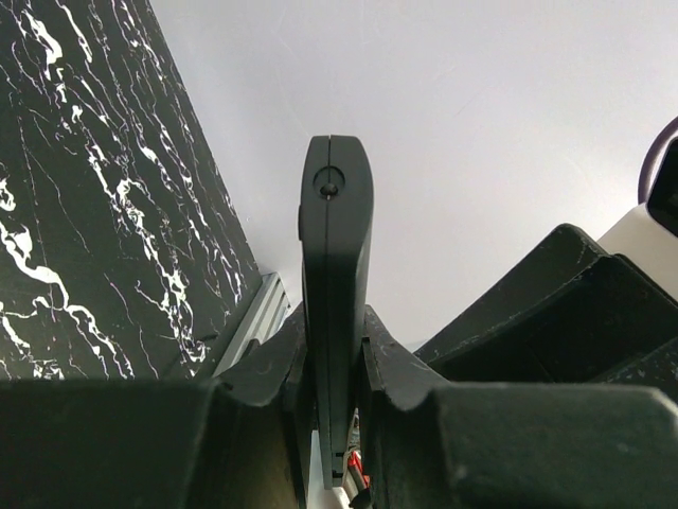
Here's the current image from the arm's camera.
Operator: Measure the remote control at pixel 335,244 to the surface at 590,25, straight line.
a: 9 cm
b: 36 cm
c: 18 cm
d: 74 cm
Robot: d
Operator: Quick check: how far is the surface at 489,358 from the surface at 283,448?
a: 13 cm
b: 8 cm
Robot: a
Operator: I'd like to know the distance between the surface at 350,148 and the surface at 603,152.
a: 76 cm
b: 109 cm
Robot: a
